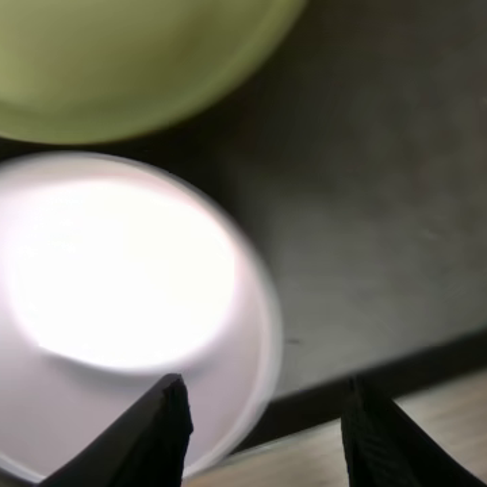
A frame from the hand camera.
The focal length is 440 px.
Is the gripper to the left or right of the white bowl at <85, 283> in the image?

right

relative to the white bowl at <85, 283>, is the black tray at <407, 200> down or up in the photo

up

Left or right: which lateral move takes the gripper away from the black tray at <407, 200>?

left

